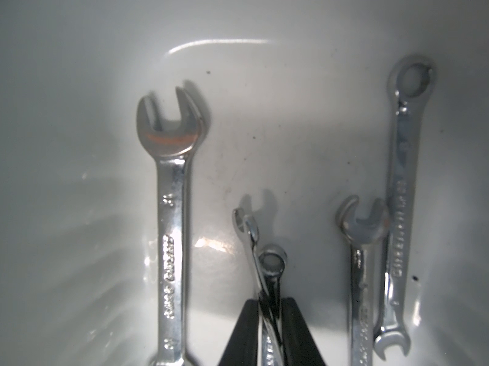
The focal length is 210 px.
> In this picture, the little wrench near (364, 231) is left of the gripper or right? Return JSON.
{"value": "right"}
